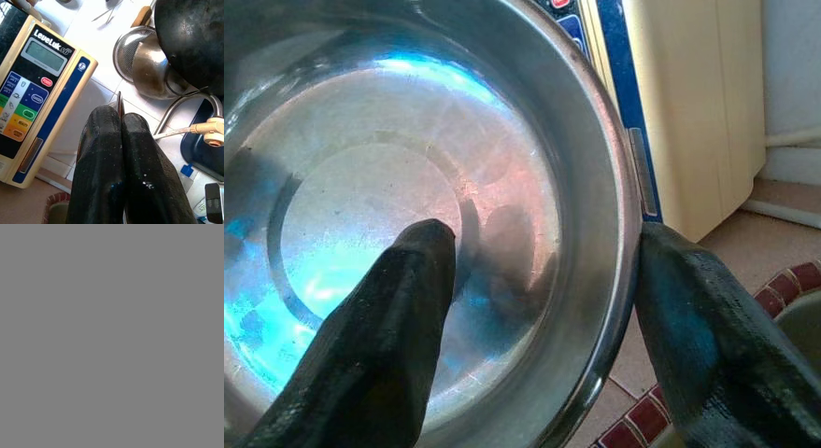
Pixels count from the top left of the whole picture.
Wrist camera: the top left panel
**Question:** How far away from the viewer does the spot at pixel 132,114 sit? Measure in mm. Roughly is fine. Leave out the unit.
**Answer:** 91

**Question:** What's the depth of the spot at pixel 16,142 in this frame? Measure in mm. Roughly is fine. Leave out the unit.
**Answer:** 308

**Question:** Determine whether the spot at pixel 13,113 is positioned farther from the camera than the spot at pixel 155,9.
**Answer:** No.

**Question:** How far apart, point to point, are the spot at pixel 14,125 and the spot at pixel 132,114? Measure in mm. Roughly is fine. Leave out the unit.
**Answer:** 274

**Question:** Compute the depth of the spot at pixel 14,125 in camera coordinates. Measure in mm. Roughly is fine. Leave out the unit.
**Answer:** 304

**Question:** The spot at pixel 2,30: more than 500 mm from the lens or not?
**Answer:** No.

